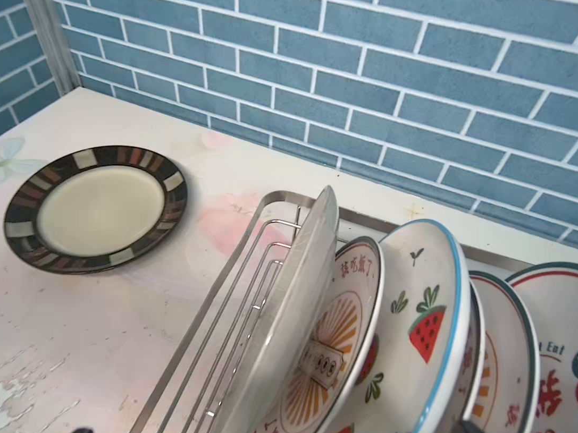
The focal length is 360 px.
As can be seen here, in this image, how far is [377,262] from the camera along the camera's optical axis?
0.794ft

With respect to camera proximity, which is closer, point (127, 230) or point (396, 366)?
point (396, 366)

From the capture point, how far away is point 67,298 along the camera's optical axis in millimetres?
390

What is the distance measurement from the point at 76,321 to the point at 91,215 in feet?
0.47

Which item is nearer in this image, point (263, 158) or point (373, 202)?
point (373, 202)

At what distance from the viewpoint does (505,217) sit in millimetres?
567

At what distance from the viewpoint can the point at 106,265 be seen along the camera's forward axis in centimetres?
39.4

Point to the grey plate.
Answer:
[278,334]

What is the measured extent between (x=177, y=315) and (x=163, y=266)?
0.227 feet

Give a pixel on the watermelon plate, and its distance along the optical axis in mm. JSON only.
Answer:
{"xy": [425, 324], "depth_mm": 226}

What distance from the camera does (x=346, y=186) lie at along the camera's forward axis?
56.5 centimetres

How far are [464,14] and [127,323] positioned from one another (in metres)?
0.50

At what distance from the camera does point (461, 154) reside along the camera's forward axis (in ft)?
1.75

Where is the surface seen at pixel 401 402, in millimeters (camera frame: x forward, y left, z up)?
(203, -63, -99)

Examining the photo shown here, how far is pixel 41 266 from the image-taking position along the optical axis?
384 mm

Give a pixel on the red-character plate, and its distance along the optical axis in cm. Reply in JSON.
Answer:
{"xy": [576, 389], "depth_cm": 22.7}

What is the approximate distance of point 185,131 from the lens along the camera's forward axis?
0.63m

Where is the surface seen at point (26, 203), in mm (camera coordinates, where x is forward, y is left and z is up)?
(452, 345, 15)

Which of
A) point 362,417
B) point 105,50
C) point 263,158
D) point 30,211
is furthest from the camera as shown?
point 105,50

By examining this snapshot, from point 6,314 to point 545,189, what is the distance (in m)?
0.69

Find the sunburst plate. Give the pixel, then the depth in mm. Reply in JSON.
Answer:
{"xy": [338, 329], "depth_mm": 271}
